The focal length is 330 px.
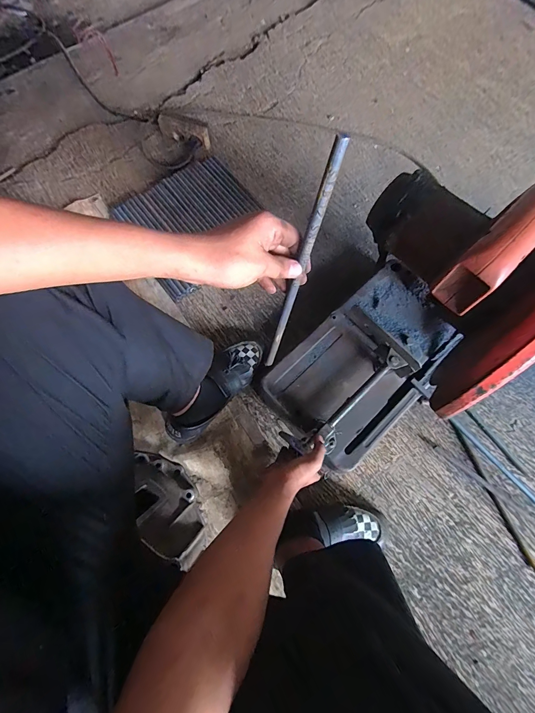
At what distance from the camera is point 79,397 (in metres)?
0.333

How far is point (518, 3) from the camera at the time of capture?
109.7cm

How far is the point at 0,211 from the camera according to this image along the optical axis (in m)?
0.224

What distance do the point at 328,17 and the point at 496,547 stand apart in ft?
5.144

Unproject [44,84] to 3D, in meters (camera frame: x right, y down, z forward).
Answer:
(-0.673, -0.820, 0.983)

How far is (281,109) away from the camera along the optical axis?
37.77 inches

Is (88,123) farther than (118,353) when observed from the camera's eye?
Yes

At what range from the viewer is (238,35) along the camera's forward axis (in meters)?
1.043

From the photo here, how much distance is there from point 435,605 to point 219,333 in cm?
70.0

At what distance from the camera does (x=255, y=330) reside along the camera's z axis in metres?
0.787

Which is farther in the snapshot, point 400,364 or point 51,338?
point 400,364

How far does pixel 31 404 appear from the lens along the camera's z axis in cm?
30.8

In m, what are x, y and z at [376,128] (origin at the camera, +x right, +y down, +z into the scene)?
(0.320, -0.665, 0.953)

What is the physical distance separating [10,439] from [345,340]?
1.897ft

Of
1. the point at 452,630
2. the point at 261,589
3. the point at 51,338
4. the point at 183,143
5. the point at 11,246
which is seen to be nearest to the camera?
the point at 11,246

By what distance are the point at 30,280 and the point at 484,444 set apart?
830 mm

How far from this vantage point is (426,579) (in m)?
0.632

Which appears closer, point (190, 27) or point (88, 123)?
point (88, 123)

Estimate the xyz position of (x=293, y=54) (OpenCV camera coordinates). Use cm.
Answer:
(8.0, -94.1, 101.6)

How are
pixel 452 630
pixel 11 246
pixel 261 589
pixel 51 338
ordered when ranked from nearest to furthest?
pixel 11 246
pixel 51 338
pixel 261 589
pixel 452 630

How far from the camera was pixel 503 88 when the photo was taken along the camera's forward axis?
1003 mm

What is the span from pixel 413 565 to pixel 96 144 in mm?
1306

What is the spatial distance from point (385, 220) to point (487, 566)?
26.84 inches
